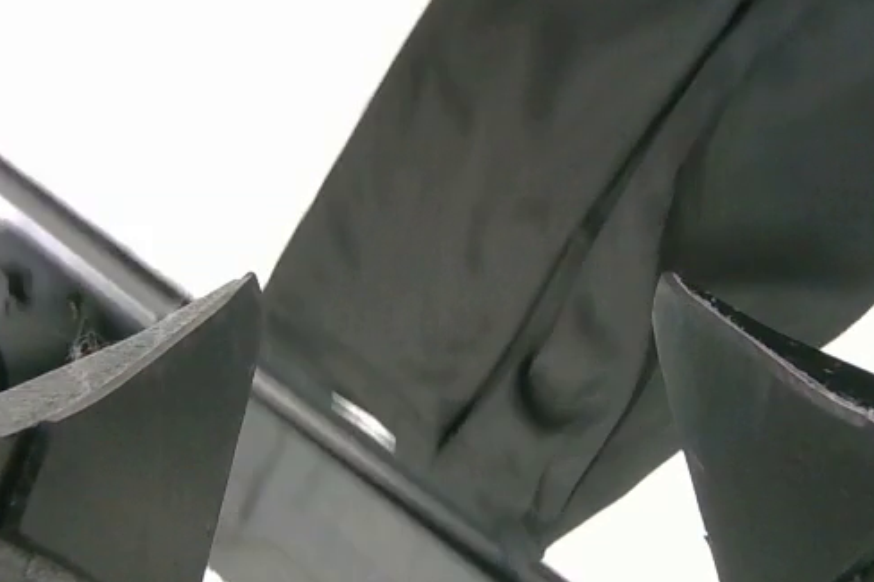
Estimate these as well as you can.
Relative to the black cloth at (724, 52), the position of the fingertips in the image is lower.
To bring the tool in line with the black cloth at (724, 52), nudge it right.
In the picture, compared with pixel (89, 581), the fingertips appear higher.
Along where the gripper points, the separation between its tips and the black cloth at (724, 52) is 5.2 in.
